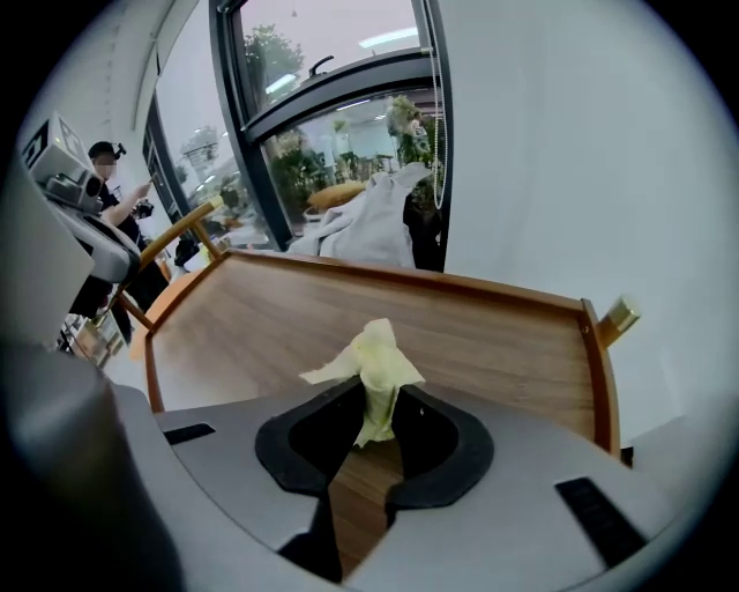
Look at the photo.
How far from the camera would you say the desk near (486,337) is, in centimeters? 12.3 cm
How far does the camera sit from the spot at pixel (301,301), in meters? 0.193 m
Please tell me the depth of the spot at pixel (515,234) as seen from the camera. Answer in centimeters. 25.2 cm
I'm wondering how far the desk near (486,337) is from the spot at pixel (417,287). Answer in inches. 3.1 in
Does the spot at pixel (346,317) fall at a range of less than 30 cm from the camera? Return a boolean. true
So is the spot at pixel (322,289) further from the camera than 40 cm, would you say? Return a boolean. false
